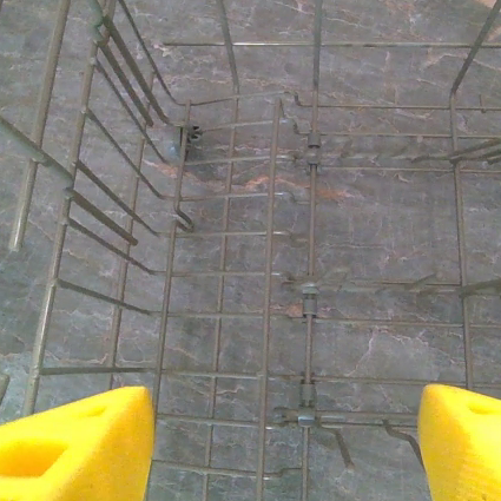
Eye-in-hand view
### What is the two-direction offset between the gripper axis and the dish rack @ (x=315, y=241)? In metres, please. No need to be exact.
right by 0.02 meters, down by 0.10 meters

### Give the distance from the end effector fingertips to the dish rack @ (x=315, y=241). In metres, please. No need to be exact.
0.29 meters

